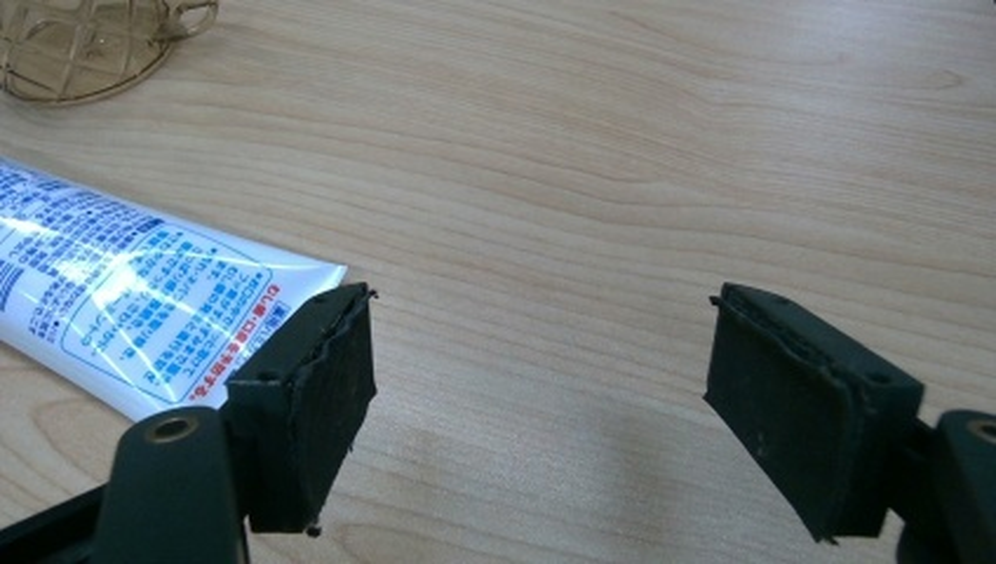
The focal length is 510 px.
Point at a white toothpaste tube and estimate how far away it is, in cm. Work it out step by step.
Position in the image: (146, 299)
Opposite edges: (112, 405), (172, 217)
Size in the image = √((172 − 112)² + (405 − 217)²) = 197 px
Physical size ≈ 5.0 cm
Depth = focal length × physical size / size in the image = 510 × 5.0 / 197 = 12.9 cm
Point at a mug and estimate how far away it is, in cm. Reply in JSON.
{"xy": [81, 45], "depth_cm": 18.6}
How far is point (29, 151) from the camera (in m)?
0.184
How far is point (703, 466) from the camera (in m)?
0.123
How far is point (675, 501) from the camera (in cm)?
11.9
